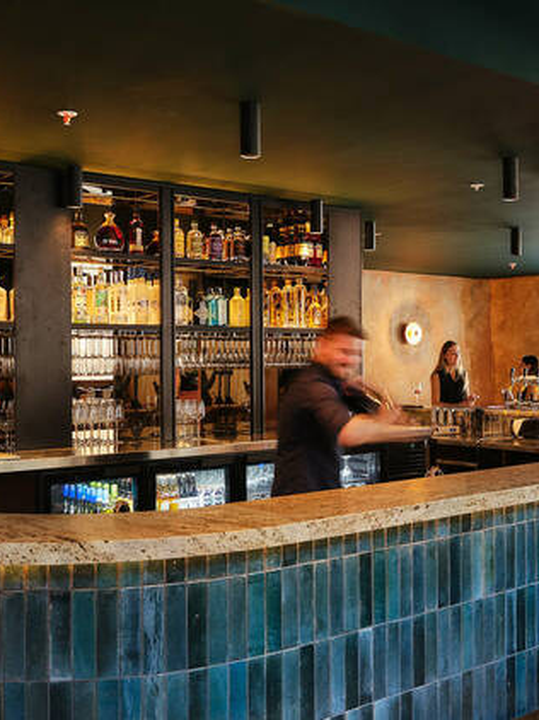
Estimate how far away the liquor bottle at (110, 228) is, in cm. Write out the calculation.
Edges: (110, 210), (110, 251)
True size ≈ 28.6 cm
Size in pixels = 251 − 210 = 41 px
Focal length ≈ 860 px
Distance from the camera = focal length × true size ÷ size in pixels = 860 × 28.6 ÷ 41 = 599.9 cm
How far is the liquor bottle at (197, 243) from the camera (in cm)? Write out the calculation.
Edges: (196, 222), (197, 259)
True size ≈ 27.1 cm
Size in pixels = √((197 − 196)² + (259 − 222)²) = 37 px
Distance from the camera = focal length × true size ÷ size in pixels = 860 × 27.1 ÷ 37 = 629.9 cm
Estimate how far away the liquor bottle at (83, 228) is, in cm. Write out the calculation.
Edges: (79, 208), (82, 249)
True size ≈ 27.9 cm
Size in pixels = √((82 − 79)² + (249 − 208)²) = 41 px
Distance from the camera = focal length × true size ÷ size in pixels = 860 × 27.9 ÷ 41 = 585.2 cm
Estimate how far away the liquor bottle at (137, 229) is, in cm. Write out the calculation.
Edges: (135, 211), (137, 253)
True size ≈ 29.5 cm
Size in pixels = √((137 − 135)² + (253 − 211)²) = 42 px
Distance from the camera = focal length × true size ÷ size in pixels = 860 × 29.5 ÷ 42 = 604.0 cm
